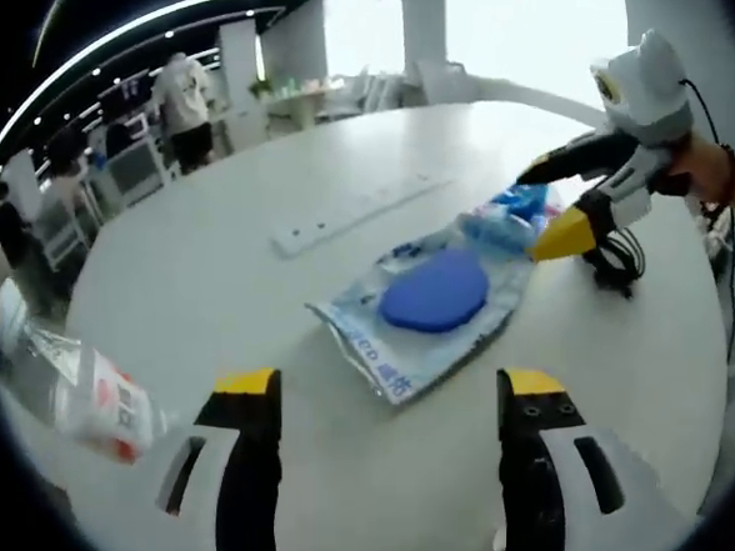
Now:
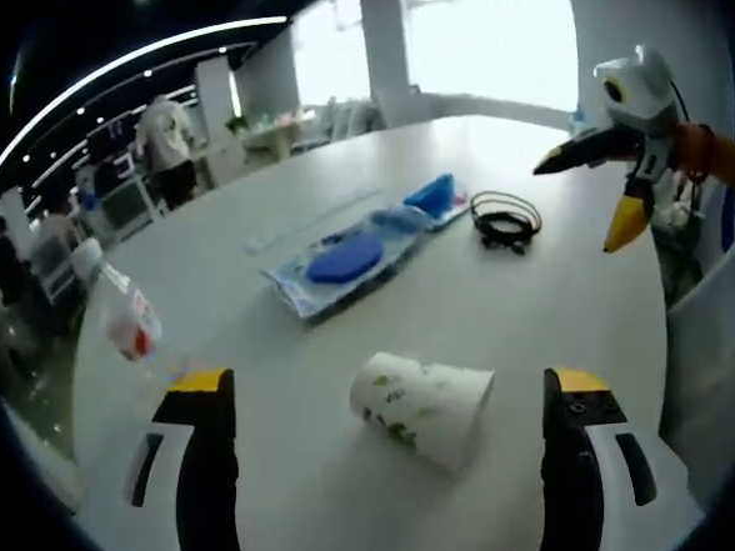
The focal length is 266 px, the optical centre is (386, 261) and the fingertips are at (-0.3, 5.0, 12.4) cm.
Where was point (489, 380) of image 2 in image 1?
out of view
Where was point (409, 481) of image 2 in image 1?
out of view
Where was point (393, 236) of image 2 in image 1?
[494, 259]
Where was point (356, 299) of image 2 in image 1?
[465, 365]
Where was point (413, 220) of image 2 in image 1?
[518, 237]
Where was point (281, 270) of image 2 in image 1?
[338, 299]
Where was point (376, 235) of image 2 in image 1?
[473, 255]
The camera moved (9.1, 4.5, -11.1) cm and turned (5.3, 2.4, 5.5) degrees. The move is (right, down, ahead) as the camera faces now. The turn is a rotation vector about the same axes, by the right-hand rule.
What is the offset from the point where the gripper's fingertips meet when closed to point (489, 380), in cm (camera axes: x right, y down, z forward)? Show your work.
In image 1: out of view, so can't triangulate
Estimated depth ≈ 13.2 cm
Right of the camera ≈ 5.8 cm
Down from the camera ≈ 6.8 cm
From the fingertips = (right, down, depth) - fingertips = (5.8, 6.8, 13.2) - (-0.3, 5.0, 12.4) = (6.1, 1.8, 0.8) cm
Would closing now pinch that exact spot? no
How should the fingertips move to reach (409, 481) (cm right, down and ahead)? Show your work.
In image 1: out of view, so can't triangulate
Estimated depth ≈ 13.3 cm
Right of the camera ≈ 1.5 cm
Down from the camera ≈ 14.9 cm
From the fingertips = (right, down, depth) - fingertips = (1.5, 14.9, 13.3) - (-0.3, 5.0, 12.4) = (1.8, 9.9, 0.9) cm
Would closing now pinch that exact spot? no
